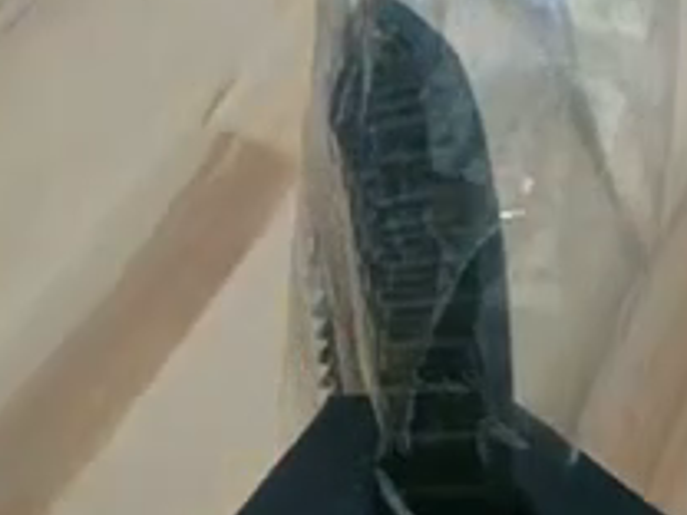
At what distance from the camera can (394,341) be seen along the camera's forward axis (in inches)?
3.69

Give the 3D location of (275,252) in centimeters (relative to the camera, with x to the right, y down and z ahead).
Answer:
(-1.9, -0.1, 29.7)

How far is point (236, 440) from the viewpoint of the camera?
0.870 ft

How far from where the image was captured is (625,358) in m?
0.276

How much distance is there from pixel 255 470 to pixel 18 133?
0.135 metres

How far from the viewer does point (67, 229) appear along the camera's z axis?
304 millimetres

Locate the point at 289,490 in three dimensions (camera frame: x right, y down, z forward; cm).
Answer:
(-0.4, 1.8, 8.2)

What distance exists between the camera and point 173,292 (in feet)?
0.954

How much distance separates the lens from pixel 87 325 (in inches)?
11.23

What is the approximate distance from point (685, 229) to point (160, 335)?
0.482 ft

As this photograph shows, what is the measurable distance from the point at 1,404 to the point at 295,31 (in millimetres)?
151

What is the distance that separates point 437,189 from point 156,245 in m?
0.212

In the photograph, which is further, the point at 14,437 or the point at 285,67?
the point at 285,67

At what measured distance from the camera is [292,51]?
34.2 centimetres

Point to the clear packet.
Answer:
(417, 424)

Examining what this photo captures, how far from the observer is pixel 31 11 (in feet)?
1.168
